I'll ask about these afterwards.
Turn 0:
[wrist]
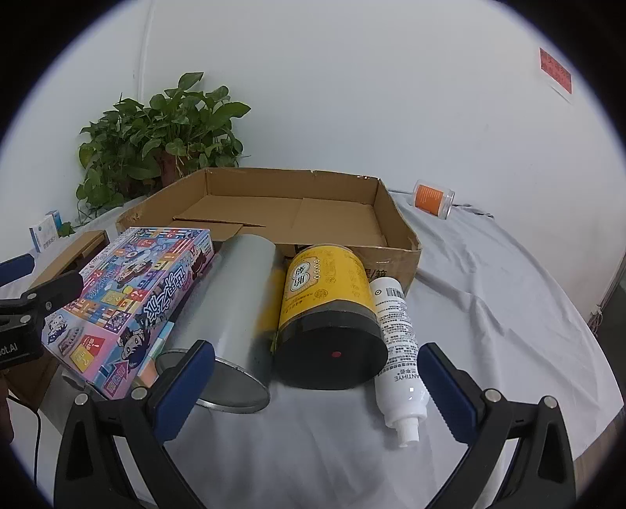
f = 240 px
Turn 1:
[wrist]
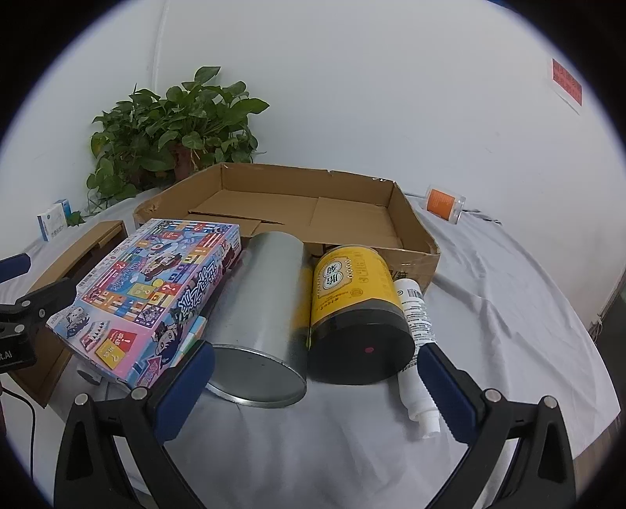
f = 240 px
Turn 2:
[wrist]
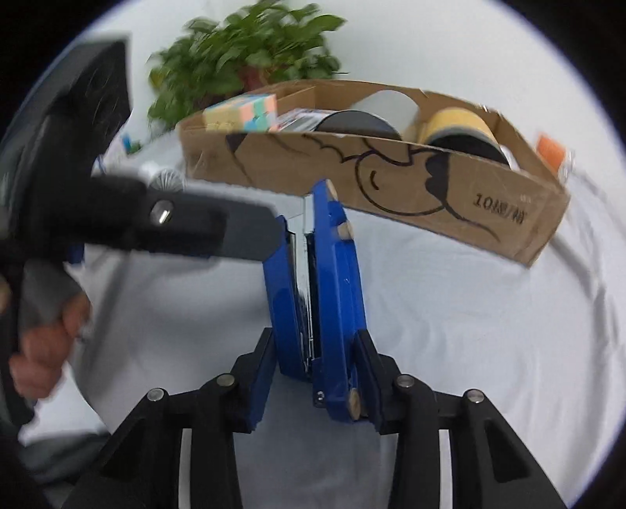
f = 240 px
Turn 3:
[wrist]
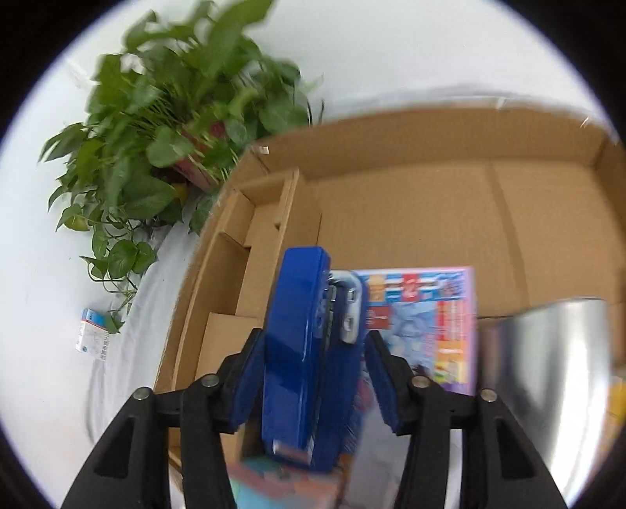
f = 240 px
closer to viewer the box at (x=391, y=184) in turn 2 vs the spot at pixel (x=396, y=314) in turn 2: The spot at pixel (x=396, y=314) in turn 2
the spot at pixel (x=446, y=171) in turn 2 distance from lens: 0.158 m
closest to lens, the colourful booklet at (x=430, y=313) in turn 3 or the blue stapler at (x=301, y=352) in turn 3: The blue stapler
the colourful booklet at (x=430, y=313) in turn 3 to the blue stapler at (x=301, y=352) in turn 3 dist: 0.079 m
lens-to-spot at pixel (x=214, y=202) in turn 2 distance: 0.074 m
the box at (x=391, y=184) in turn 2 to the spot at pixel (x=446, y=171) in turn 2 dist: 0.051 m
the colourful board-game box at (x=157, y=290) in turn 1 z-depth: 0.146 m
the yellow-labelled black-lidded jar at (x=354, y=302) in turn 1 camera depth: 0.167 m
